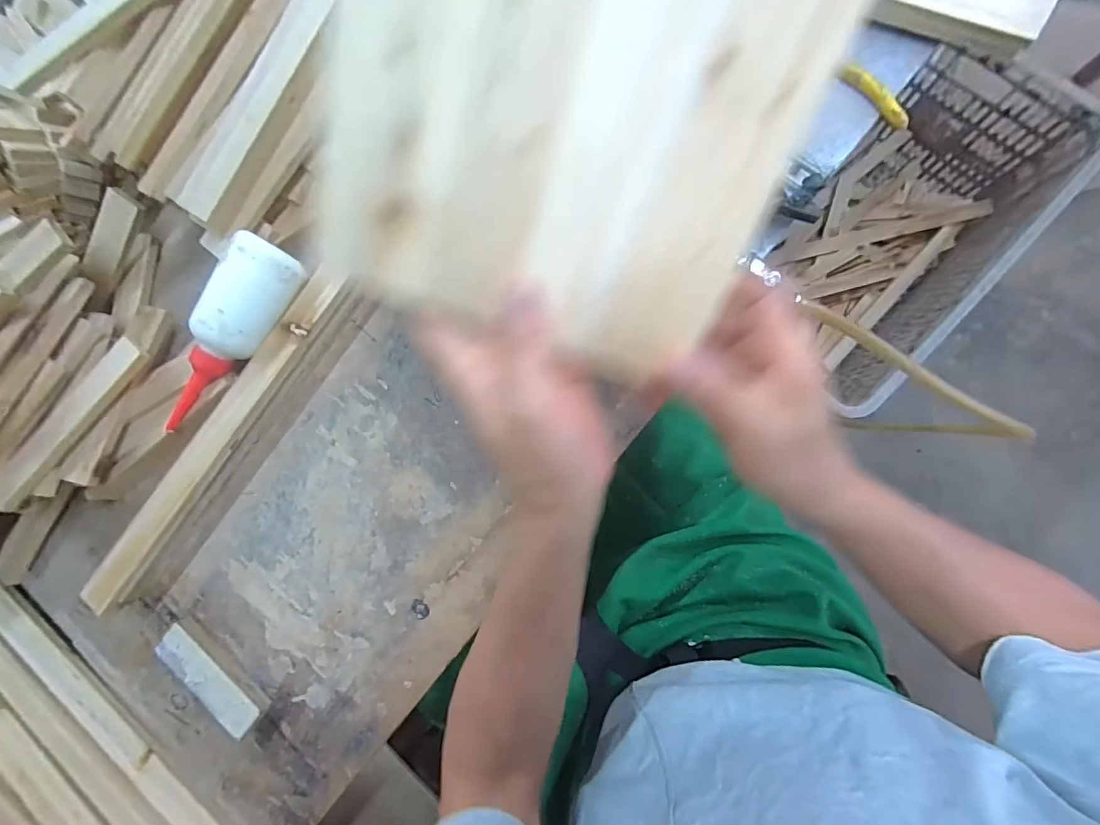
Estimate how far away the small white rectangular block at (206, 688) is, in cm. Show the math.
Endpoints: (162, 636), (250, 727)
True size ≈ 10.5 cm
Size in pixels = √((250 − 162)² + (727 − 636)²) = 127 px
Focal length ≈ 480 px
Distance = focal length × true size / size in pixels = 480 × 10.5 / 127 = 39.7 cm
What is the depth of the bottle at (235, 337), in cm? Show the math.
Endpoints: (275, 246), (164, 432)
True size ≈ 18.1 cm
Size in pixels = √((275 − 164)² + (432 − 246)²) = 217 px
Distance = focal length × true size / size in pixels = 480 × 18.1 / 217 = 40.0 cm
